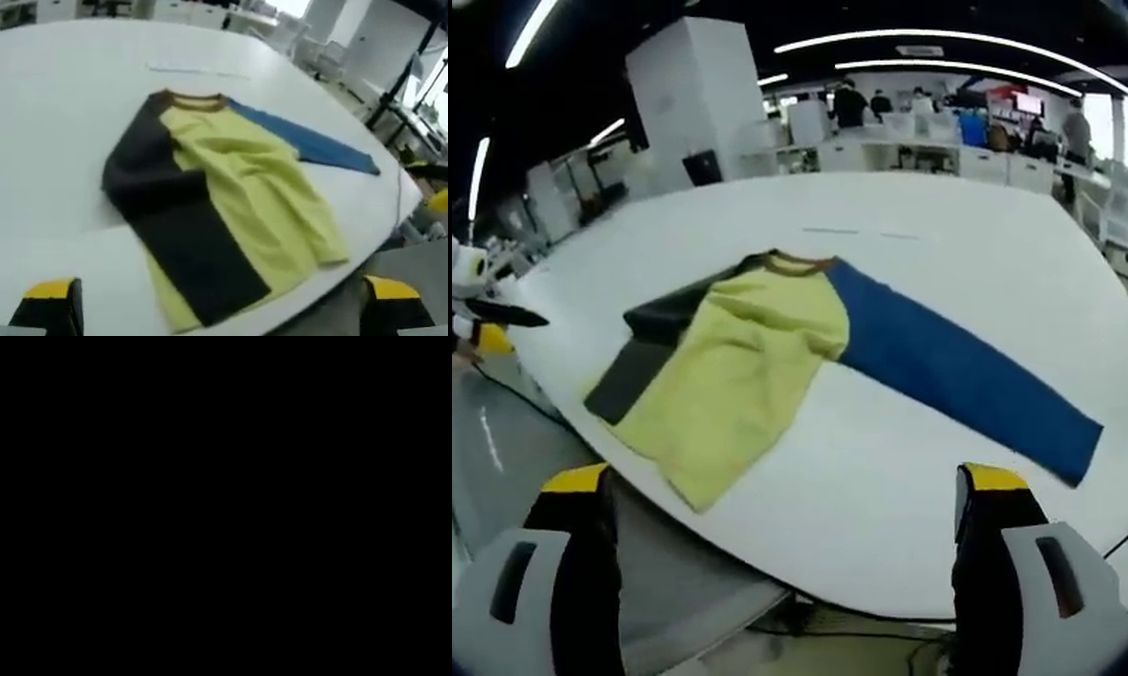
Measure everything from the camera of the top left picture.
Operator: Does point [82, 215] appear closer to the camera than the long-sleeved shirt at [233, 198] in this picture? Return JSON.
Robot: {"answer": true}
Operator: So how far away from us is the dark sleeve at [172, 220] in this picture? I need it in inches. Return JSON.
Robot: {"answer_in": 10.2}
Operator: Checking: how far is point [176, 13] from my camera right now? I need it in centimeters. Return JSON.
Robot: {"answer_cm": 199.8}
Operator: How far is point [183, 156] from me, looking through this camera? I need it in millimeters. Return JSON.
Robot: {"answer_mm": 334}
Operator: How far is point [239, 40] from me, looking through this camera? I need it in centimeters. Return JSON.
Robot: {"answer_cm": 103.1}
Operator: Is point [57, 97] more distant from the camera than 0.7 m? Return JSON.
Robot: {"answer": false}
